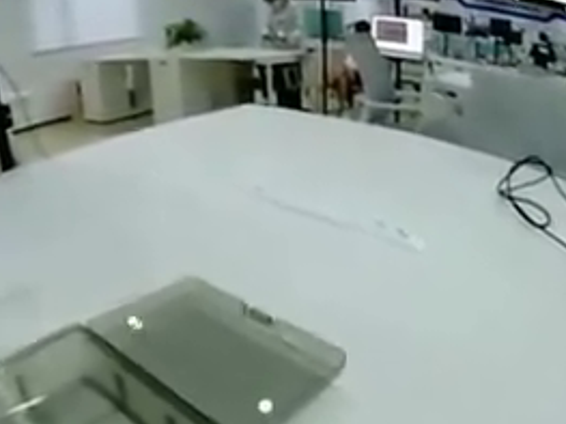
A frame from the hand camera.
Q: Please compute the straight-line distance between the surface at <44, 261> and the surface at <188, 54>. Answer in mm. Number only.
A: 3718
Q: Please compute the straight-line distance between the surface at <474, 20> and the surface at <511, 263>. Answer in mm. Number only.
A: 6917
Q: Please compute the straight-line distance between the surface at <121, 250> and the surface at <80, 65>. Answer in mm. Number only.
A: 5228
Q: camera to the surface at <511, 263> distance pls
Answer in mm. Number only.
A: 526
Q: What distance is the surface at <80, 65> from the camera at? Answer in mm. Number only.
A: 4901
